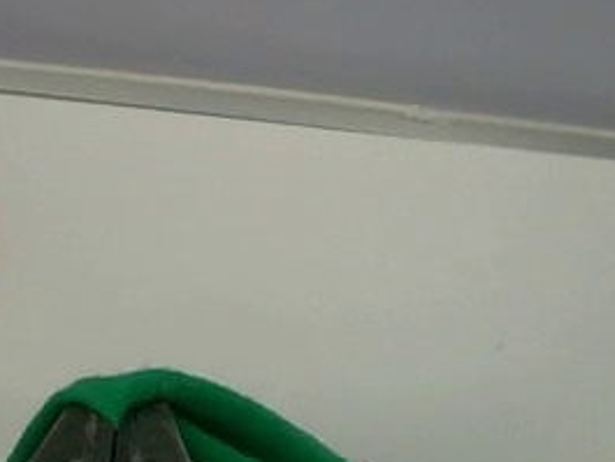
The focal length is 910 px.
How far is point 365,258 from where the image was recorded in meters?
0.73

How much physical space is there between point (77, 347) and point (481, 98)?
420mm

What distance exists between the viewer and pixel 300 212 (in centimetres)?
74.3

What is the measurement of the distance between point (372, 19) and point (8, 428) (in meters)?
0.42

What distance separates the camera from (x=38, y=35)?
74.2 cm

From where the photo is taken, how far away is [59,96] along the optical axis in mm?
756

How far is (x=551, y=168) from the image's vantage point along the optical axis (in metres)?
0.83

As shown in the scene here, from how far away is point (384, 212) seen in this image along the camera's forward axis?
76.3cm

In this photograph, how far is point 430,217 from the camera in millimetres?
771

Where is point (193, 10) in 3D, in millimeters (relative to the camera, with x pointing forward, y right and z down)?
(729, -92, -174)

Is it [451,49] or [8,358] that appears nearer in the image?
[8,358]

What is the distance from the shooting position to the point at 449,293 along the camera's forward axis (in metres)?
0.74

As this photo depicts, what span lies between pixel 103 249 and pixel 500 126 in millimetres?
376

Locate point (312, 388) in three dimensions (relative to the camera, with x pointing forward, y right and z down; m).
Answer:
(0.664, 0.002, 0.115)

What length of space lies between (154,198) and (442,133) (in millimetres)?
270

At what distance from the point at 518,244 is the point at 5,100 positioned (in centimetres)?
43.8

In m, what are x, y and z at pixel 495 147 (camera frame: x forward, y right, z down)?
(0.829, 0.159, -0.070)

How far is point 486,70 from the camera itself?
2.635ft

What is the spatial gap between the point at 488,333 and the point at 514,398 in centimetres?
5.4
